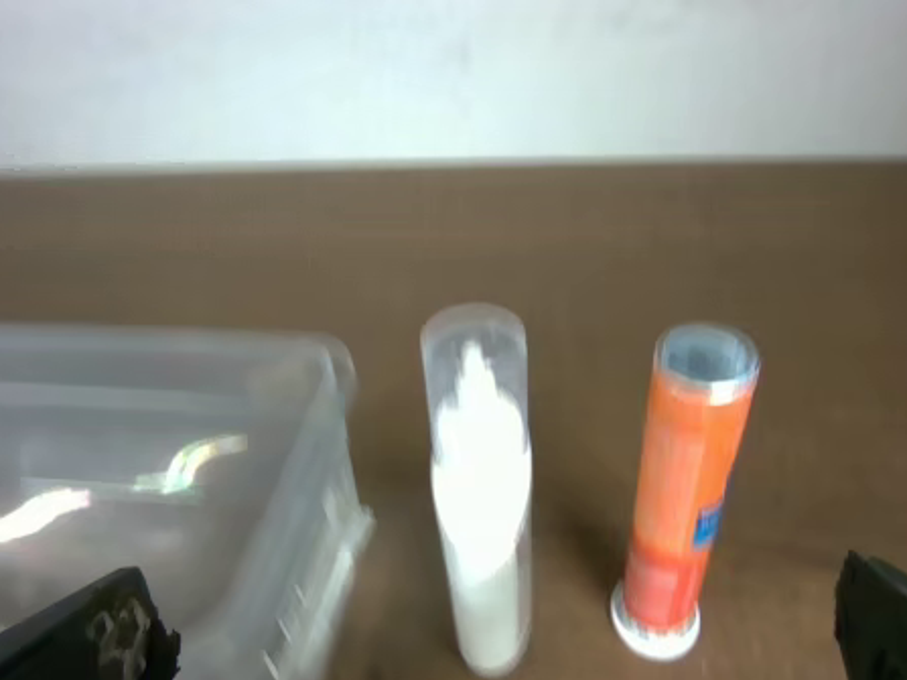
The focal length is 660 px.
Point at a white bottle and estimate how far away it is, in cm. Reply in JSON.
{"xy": [490, 565], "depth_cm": 20.8}
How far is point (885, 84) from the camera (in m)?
0.54
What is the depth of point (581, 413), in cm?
36.1
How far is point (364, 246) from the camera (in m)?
0.52
